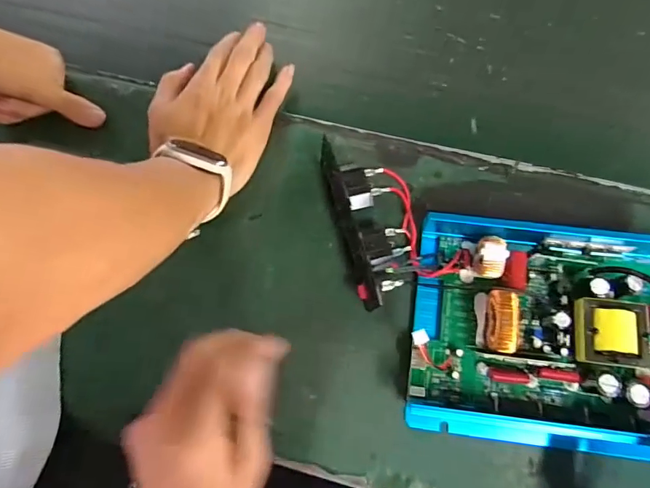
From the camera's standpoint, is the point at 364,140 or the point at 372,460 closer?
the point at 372,460

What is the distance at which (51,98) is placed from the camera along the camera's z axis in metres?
0.428

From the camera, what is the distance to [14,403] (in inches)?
13.52

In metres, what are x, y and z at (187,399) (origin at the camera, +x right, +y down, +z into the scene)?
(-0.081, 0.091, 0.276)

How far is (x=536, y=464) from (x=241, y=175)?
325 millimetres

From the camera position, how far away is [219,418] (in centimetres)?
27.4

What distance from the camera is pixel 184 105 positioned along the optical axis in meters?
0.378

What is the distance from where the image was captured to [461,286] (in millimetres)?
340

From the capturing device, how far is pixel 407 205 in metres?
0.375

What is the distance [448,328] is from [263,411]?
0.146 m

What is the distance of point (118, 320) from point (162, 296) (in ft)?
0.121

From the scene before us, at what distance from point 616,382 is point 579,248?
0.317ft

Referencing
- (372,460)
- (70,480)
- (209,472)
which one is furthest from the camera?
(70,480)

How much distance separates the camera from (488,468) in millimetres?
324

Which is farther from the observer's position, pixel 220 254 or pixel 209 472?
pixel 220 254

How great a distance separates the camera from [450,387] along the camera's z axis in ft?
1.056

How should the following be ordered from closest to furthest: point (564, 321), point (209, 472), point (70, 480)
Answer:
point (209, 472) < point (564, 321) < point (70, 480)

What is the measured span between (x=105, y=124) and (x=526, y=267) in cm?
40.3

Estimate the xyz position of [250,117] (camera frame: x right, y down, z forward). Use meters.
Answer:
(-0.065, -0.113, 0.392)

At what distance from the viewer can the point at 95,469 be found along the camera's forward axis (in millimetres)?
382

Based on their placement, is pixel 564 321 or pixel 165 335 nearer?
pixel 564 321

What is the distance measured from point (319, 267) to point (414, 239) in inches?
3.37

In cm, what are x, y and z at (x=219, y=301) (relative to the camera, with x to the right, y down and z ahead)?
(-8.8, 4.8, 38.7)
